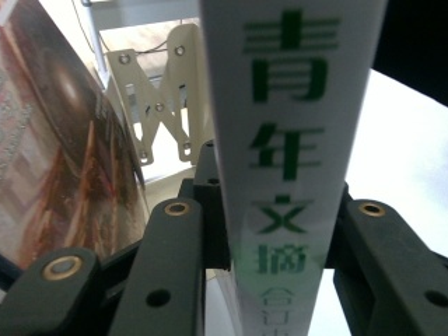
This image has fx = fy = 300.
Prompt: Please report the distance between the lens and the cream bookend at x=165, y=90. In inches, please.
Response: 11 in

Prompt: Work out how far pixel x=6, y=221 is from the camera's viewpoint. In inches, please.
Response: 4 in

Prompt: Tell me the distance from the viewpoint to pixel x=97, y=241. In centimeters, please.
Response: 17 cm

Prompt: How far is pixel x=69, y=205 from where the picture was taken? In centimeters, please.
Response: 15 cm

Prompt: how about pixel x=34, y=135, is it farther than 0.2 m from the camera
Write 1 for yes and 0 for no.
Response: 0

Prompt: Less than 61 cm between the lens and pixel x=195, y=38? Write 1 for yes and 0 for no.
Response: 1

